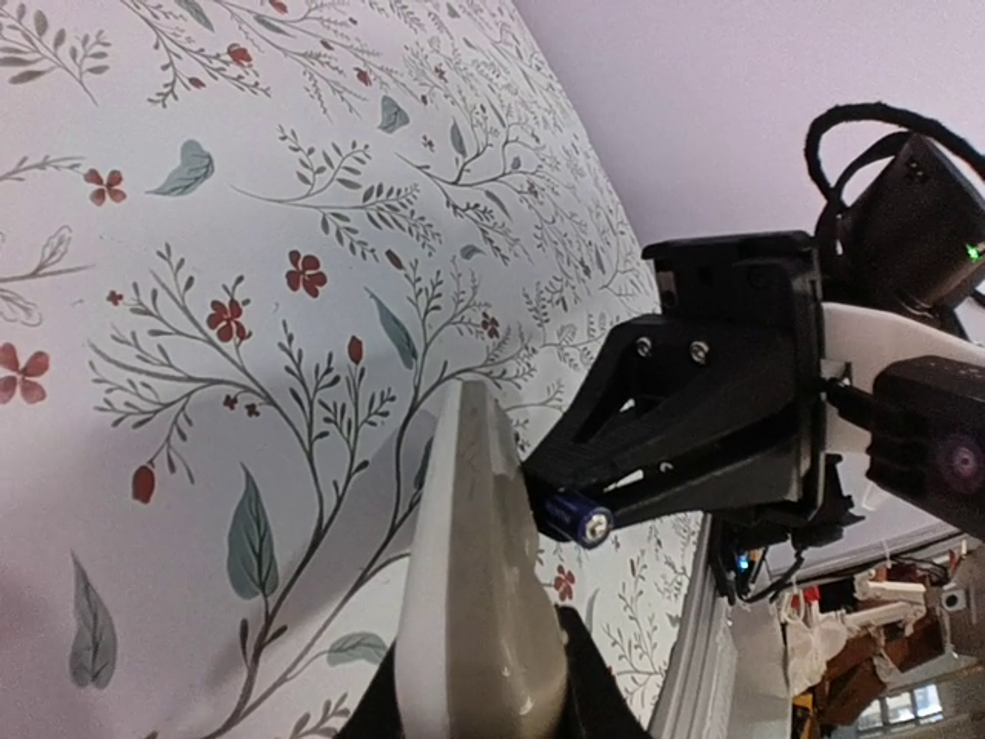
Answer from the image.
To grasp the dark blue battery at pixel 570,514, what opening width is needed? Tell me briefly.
The estimated width of the dark blue battery at pixel 570,514 is 1.0 centimetres.
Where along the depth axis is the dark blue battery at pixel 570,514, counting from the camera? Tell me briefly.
The dark blue battery at pixel 570,514 is at a depth of 11.2 centimetres.
